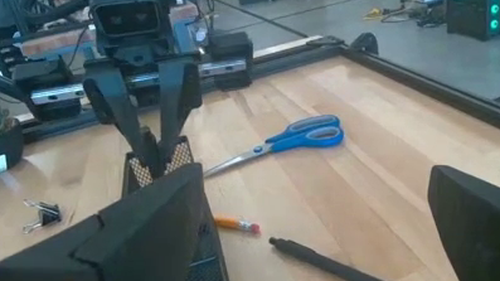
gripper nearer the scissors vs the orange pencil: orange pencil
